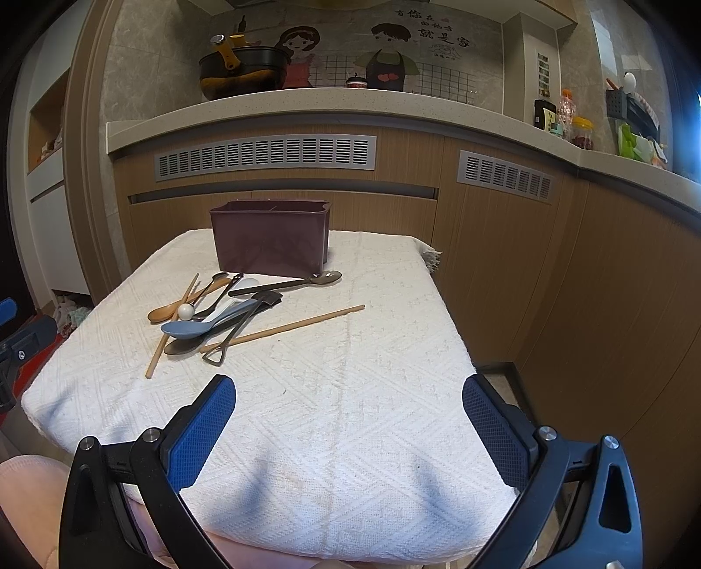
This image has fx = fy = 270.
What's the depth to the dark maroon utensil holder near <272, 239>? 37.5 centimeters, roughly.
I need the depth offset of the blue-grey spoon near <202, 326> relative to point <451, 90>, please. Around -55.2 centimeters, I think.
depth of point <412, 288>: 39.4 centimeters from the camera.
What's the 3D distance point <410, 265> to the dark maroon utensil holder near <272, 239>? My estimate is 23.7 centimeters.
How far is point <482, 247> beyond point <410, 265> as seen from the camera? Just about 15.2 centimeters.
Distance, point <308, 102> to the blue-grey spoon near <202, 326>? Around 47.9 centimeters.
